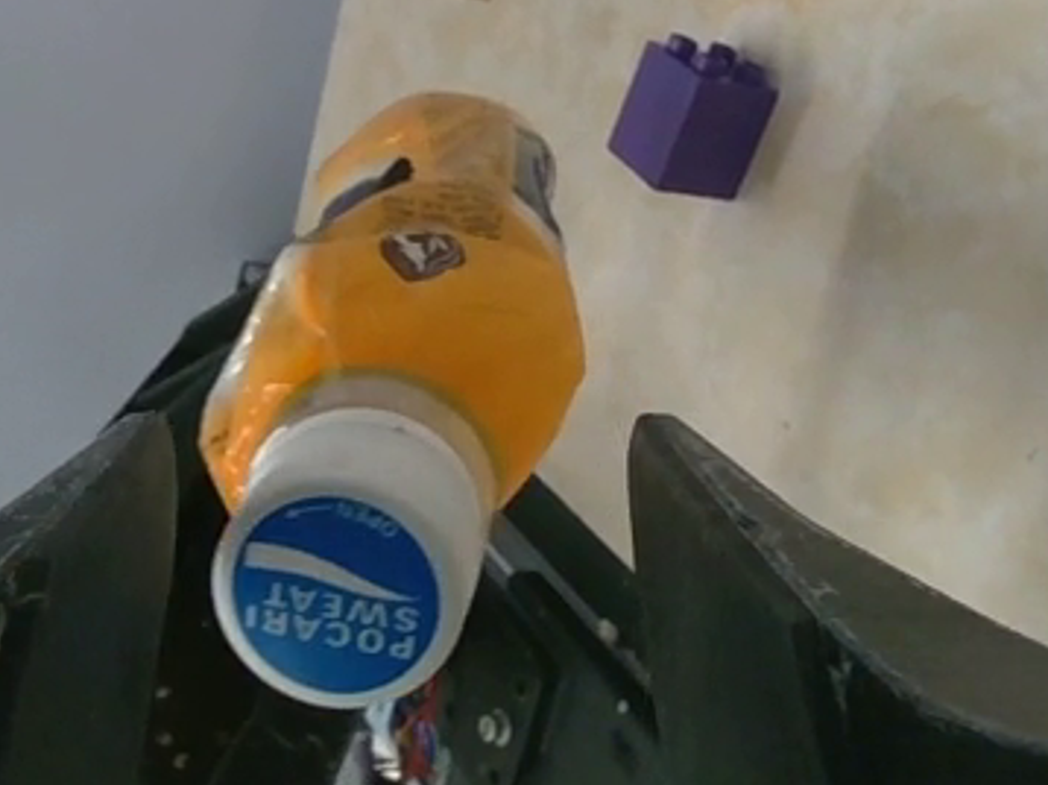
If the right half of the photo were blacked out, could you still see the white-blue cap at (355,543)?
yes
Were the two exactly the same model, which would appear bigger in this gripper's view, the white-blue cap at (355,543) or the purple cube at (698,98)?
the white-blue cap
If someone looked at this image through the back of the sheet, on which side of the orange bottle at (387,399) would they see the purple cube at (698,98), left or right?
left
Moving a pointer leftward across the image, is the purple cube at (698,98) reached after the white-blue cap at (355,543)?
no
Reading the picture upward from its lower edge, which comes last, the orange bottle at (387,399) or the white-blue cap at (355,543)?
the orange bottle
